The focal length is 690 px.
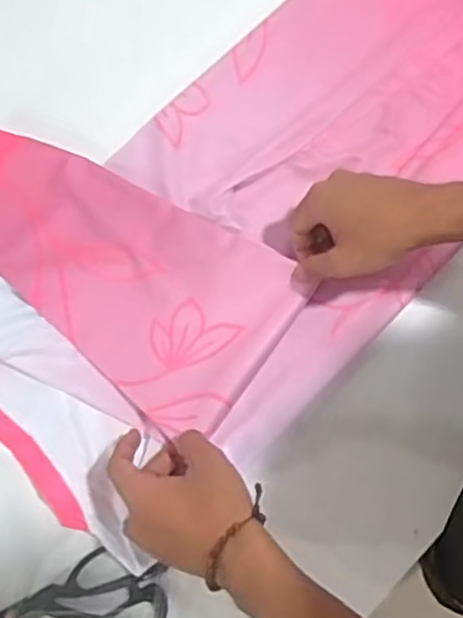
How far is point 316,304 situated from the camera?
23.48 inches

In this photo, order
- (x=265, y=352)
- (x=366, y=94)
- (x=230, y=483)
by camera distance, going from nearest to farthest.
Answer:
(x=230, y=483) → (x=265, y=352) → (x=366, y=94)

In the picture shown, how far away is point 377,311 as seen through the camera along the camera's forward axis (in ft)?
1.924

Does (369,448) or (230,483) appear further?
(369,448)

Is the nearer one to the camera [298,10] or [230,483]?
[230,483]

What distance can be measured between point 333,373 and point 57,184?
0.293 m

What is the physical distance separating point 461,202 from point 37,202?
36.6 centimetres

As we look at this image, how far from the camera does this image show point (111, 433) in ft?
1.934

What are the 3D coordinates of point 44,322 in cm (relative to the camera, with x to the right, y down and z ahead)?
(-15.8, 1.1, 60.7)

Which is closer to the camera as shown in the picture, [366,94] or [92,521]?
[92,521]

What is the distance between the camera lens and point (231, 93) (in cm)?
63.4

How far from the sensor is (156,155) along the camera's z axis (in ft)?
2.075

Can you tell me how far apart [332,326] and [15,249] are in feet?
0.933

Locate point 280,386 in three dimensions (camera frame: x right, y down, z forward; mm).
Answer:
(43, 65, 584)

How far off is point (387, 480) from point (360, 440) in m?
0.039

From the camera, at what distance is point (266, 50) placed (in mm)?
641

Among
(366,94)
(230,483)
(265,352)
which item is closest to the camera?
(230,483)

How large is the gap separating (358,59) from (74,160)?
27.7cm

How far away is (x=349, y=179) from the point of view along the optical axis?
1.736 ft

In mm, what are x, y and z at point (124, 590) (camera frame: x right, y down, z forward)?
(-83, 223, 563)

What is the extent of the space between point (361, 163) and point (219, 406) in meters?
0.251

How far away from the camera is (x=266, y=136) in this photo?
625 millimetres

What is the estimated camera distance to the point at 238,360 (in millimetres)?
570
